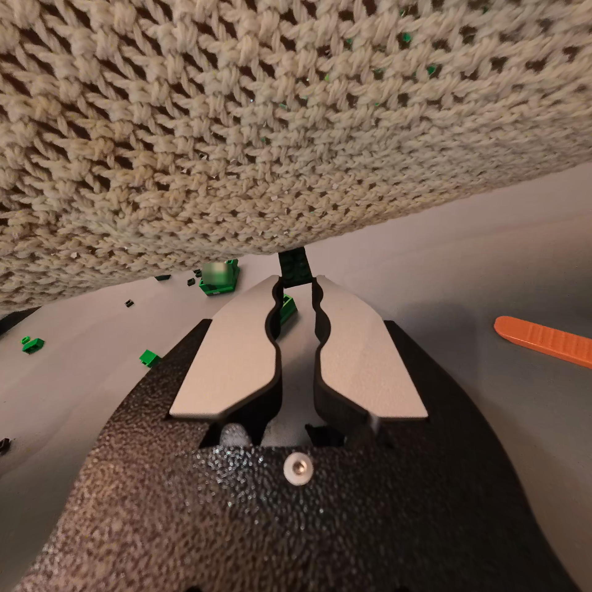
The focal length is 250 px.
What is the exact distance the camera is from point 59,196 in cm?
7.5

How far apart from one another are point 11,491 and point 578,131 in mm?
365

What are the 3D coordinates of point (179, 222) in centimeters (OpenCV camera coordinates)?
(-4.1, -2.6, 8.6)

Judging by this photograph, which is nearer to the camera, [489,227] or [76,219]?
[76,219]

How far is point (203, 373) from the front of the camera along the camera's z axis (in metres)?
0.073

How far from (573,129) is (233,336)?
12.7 centimetres

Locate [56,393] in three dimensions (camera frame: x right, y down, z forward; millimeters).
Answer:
(-221, 90, 229)

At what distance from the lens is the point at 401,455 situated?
0.182 feet

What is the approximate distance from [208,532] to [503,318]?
0.183 meters

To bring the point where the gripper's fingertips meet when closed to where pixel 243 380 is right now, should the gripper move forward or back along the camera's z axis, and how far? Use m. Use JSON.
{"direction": "back", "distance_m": 0.072}

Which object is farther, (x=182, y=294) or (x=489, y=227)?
(x=182, y=294)

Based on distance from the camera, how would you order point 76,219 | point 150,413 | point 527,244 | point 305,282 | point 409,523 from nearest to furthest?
point 409,523
point 150,413
point 76,219
point 305,282
point 527,244

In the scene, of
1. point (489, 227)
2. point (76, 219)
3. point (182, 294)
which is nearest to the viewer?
point (76, 219)

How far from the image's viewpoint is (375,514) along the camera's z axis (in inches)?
1.72

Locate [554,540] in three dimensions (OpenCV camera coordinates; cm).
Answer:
(10.1, 9.6, 9.7)

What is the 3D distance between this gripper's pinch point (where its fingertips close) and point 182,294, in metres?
0.182

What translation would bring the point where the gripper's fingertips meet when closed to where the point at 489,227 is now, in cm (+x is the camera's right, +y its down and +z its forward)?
(16.4, -4.9, 6.6)

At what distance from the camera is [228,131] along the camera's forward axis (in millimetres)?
77

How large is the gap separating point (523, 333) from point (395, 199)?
0.397 feet

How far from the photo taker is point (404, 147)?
79 mm

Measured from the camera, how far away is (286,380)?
17.4 cm

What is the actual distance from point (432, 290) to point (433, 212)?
0.101 m

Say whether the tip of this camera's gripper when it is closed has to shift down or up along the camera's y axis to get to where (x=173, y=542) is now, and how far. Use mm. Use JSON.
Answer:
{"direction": "down", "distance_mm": 49}

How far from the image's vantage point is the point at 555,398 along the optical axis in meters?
0.125

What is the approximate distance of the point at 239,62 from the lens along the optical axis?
6.7 centimetres

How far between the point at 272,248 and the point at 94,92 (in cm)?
6.9

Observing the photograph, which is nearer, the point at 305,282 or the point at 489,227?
the point at 305,282
